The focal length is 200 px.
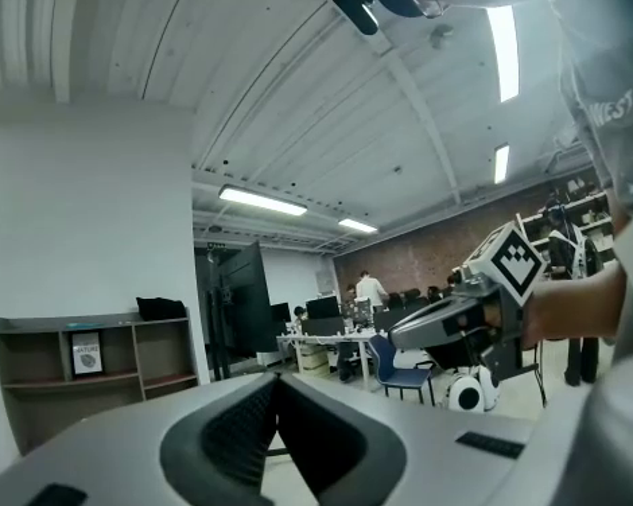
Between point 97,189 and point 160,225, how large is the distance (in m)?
0.419

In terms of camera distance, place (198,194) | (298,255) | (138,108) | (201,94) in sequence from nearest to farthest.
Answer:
(138,108), (201,94), (198,194), (298,255)

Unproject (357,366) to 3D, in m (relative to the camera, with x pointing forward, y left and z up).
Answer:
(2.993, -0.719, -1.802)

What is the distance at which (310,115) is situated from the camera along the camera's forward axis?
177.2 cm

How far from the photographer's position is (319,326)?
111.49 inches

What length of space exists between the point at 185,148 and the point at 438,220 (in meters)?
4.983

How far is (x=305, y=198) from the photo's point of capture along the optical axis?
3.253 metres

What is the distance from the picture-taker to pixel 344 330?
2550 millimetres

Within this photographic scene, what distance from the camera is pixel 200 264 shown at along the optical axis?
343.0 cm

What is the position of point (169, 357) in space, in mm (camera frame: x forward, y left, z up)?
(736, 704, -509)

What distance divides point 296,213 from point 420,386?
2.326 m

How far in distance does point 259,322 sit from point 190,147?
4.388ft

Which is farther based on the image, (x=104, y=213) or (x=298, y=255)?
(x=298, y=255)

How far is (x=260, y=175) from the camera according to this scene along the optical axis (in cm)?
245.1

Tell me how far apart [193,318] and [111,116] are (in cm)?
145.8

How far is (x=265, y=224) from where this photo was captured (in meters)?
3.421

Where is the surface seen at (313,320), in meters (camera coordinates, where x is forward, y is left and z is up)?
(2.925, 0.030, -1.012)

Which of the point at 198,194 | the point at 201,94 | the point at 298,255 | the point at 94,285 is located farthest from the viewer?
the point at 298,255

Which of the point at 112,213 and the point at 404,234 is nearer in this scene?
the point at 112,213

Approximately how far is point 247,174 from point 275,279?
238.4cm

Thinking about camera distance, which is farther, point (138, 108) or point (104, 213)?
point (138, 108)

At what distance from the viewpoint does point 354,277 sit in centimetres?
535.1

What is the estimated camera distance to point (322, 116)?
1811 millimetres
